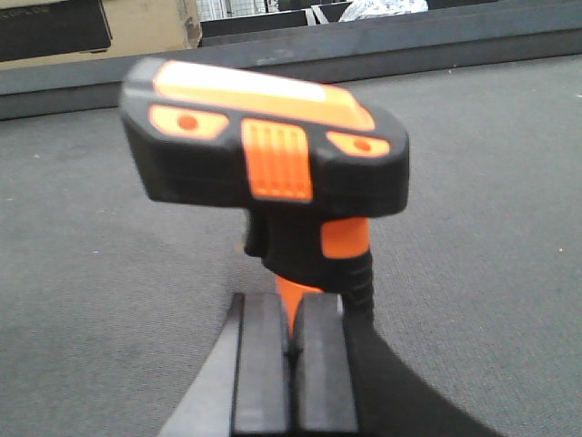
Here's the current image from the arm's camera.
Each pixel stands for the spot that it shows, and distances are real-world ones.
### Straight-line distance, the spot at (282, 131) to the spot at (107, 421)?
197 mm.

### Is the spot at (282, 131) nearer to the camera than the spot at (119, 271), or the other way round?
The spot at (282, 131).

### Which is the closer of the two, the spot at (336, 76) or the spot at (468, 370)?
The spot at (468, 370).

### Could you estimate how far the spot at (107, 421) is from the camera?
248 mm.

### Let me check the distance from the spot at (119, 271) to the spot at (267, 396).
312 mm.

